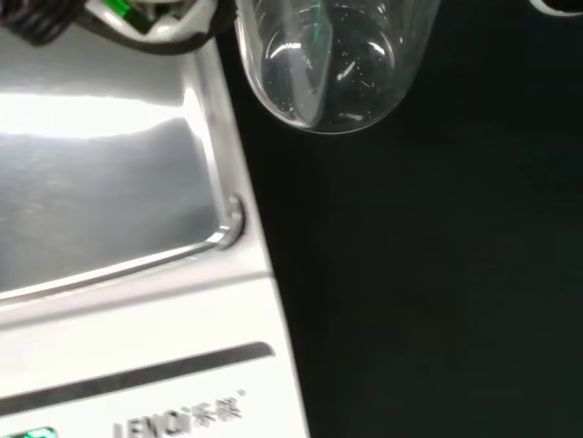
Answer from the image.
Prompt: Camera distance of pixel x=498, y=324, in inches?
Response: 10.0 inches

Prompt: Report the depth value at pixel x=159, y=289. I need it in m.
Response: 0.199 meters

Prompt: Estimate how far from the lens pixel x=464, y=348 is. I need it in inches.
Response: 9.8 inches

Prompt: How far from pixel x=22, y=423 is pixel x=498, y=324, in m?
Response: 0.195 meters

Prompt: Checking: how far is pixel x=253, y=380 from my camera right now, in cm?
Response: 19.1 centimeters

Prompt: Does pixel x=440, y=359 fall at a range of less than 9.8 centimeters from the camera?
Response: no

